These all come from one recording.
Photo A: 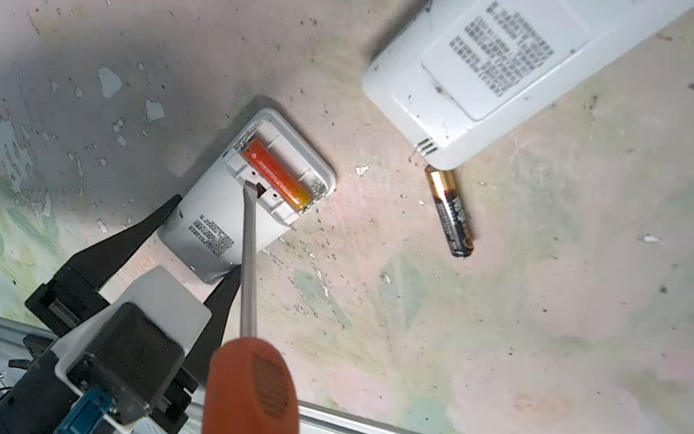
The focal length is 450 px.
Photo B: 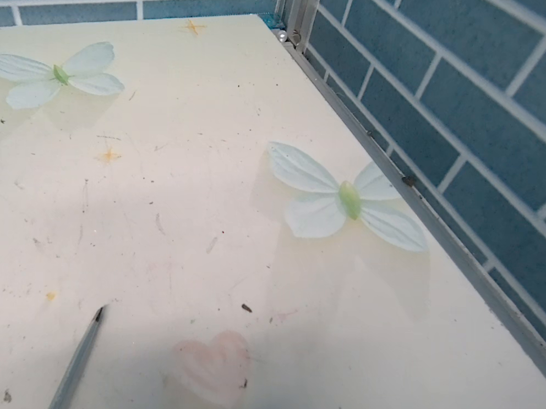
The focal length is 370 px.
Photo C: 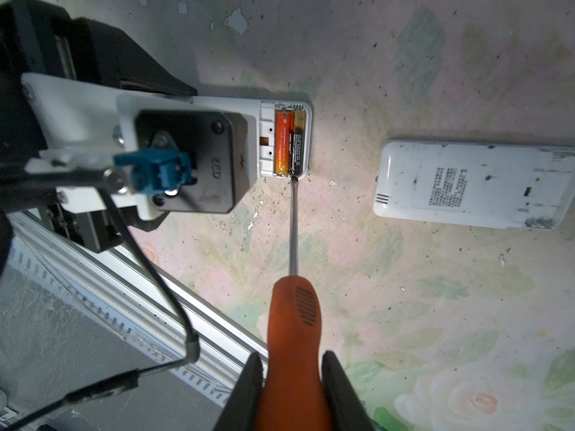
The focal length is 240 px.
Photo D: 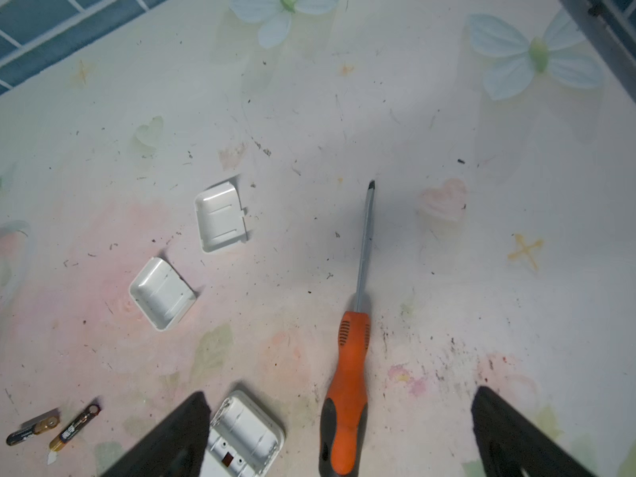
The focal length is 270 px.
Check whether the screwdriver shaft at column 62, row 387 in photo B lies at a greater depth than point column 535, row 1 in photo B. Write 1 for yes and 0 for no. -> 0
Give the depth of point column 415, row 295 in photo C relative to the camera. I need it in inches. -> The depth is 8.7in.
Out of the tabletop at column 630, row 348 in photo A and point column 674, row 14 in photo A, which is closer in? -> Point column 674, row 14 in photo A is closer.
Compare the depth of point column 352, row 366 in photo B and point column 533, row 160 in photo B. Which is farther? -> Point column 533, row 160 in photo B is deeper.
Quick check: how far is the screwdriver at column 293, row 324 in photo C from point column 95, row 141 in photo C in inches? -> About 4.2in apart.
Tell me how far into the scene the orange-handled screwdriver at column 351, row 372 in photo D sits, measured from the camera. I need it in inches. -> 7.0in or so.
